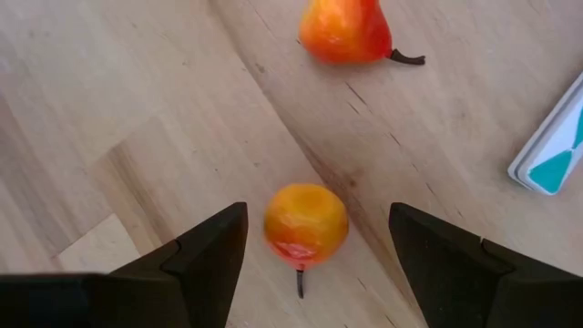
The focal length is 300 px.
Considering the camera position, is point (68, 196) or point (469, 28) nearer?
point (469, 28)

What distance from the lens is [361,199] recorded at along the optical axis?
0.119m

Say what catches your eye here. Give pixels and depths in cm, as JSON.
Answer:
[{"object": "small orange-red fruit", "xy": [306, 225], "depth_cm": 10.1}]

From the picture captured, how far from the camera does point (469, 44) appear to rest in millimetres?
110

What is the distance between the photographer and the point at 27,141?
0.145 m

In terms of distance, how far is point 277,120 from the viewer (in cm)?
12.4

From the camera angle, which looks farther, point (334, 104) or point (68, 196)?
point (68, 196)

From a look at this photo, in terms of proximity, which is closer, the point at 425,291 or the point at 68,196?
the point at 425,291

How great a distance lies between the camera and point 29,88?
144 millimetres

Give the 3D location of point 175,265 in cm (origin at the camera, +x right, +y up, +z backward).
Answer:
(-2.5, -2.1, -6.2)

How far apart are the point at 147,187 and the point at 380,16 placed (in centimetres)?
12.0

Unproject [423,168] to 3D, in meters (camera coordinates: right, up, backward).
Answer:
(0.050, -0.001, -0.115)

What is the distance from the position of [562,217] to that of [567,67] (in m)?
0.054

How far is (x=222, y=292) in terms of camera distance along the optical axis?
8.1cm

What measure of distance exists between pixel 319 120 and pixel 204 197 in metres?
0.060

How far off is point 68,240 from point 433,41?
18.7 cm

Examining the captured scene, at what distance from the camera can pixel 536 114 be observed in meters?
0.107

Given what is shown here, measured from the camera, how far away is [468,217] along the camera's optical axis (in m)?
0.112
